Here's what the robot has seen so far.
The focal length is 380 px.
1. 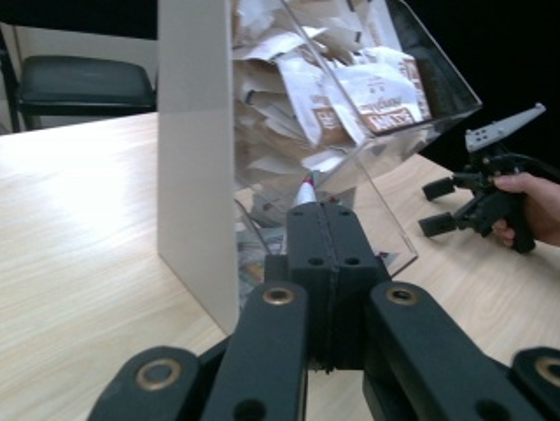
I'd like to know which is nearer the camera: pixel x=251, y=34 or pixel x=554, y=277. pixel x=251, y=34
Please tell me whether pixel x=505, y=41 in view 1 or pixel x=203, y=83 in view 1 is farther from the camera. pixel x=505, y=41 in view 1
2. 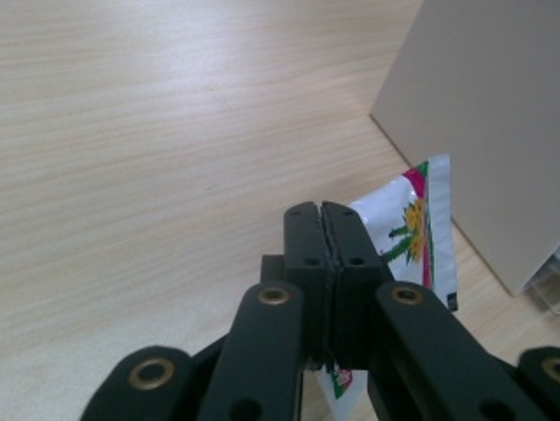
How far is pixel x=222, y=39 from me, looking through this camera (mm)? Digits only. 240
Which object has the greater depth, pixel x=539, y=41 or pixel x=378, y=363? pixel x=539, y=41
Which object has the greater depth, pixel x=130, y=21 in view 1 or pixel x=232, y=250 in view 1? pixel x=130, y=21 in view 1
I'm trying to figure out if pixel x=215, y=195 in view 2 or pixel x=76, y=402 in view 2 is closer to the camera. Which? pixel x=76, y=402 in view 2
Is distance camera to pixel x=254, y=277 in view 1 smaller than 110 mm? no
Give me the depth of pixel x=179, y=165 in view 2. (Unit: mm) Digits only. 178
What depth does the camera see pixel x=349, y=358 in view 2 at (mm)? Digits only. 82
